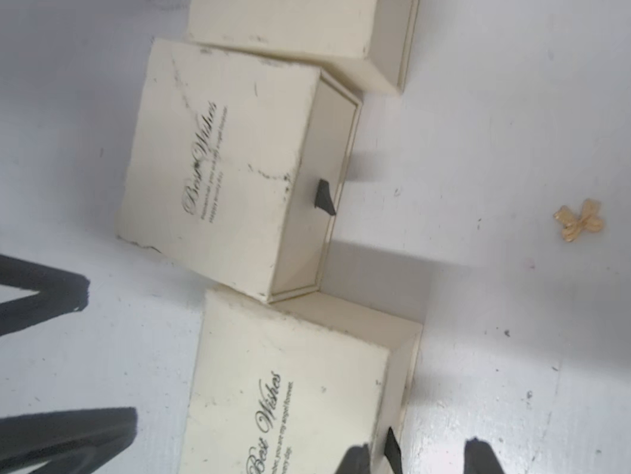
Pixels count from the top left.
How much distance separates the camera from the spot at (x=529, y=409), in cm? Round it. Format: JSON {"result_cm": 14}
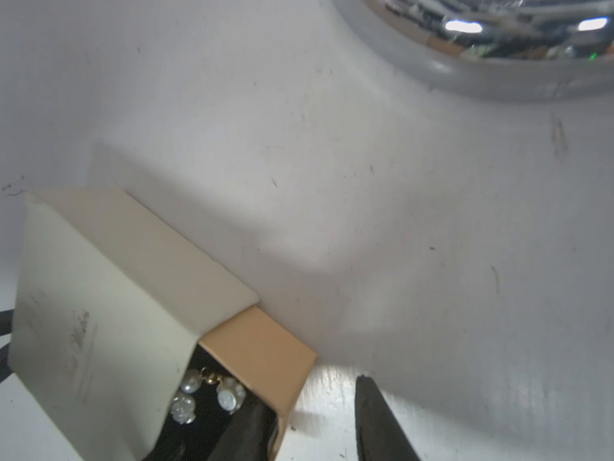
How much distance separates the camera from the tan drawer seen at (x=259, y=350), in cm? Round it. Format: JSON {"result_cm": 9}
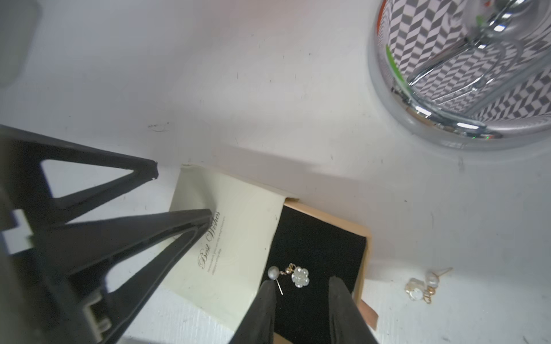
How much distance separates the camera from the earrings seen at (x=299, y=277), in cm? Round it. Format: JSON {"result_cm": 12}
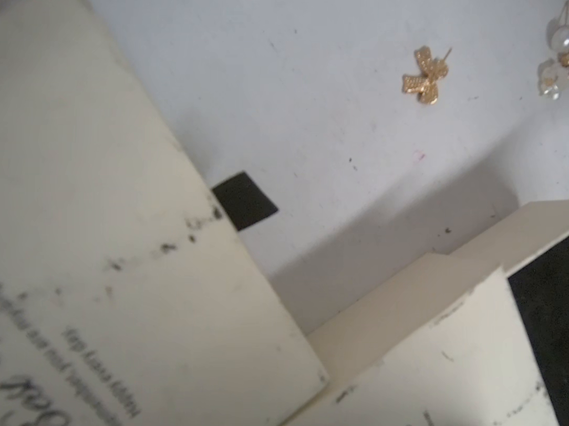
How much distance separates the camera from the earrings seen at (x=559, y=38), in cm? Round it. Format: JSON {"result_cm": 13}
